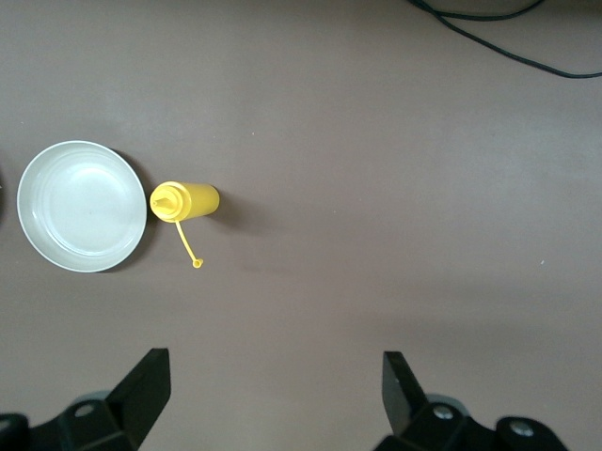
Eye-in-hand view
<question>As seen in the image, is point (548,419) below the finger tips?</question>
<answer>Yes.</answer>
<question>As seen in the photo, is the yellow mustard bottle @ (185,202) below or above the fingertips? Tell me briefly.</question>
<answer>The yellow mustard bottle @ (185,202) appears above the fingertips in the photo.</answer>
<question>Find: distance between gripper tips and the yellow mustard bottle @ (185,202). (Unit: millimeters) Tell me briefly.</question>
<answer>The gap between the jaw tips and the yellow mustard bottle @ (185,202) is about 322 millimeters.</answer>
